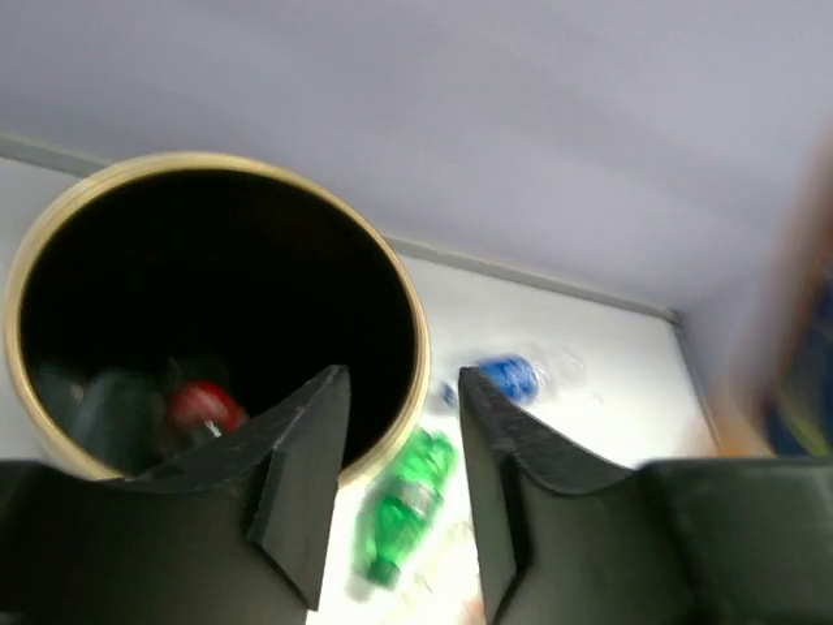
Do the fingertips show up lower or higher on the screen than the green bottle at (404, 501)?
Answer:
Higher
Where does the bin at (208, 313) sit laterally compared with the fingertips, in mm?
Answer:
167 millimeters to the left
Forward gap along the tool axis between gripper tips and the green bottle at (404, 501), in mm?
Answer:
91 millimeters
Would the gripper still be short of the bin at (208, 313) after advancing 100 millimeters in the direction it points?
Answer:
Yes
